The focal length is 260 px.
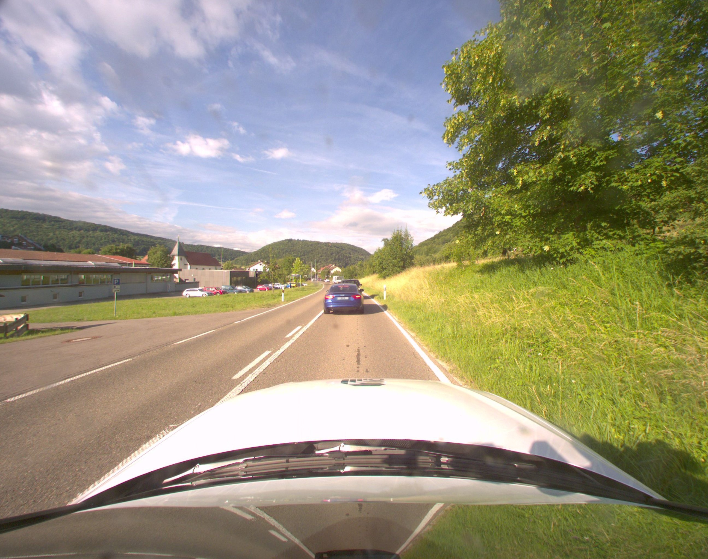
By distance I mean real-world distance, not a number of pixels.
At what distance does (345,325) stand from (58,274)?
160 ft

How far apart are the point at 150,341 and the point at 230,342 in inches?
96.2

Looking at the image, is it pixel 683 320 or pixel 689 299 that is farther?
pixel 689 299

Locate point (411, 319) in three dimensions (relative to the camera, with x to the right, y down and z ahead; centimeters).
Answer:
(181, 143, 916)

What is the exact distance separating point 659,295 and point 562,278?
2.28 meters

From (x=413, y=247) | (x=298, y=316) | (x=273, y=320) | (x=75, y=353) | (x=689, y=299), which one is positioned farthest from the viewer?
(x=413, y=247)

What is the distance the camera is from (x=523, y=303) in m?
6.96

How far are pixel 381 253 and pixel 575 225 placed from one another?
3982cm

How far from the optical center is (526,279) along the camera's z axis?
9105mm

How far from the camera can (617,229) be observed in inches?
317

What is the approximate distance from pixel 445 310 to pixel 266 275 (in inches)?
1446

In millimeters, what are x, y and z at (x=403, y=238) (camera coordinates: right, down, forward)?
(6795, -6020, 40758)

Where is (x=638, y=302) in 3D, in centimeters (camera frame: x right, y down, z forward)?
(520, 44, 493)

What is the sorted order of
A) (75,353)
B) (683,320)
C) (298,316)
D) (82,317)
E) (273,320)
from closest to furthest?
(683,320), (75,353), (273,320), (298,316), (82,317)

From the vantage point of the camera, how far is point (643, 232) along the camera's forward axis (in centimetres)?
774

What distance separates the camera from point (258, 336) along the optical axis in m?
7.24

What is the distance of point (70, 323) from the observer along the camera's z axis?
16979 mm

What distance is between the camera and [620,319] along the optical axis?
4.67m

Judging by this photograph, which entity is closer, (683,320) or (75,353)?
(683,320)

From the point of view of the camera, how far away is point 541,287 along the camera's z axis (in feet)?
22.1

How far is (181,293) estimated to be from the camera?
5461cm

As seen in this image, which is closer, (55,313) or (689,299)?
(689,299)

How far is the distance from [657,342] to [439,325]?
13.5 ft
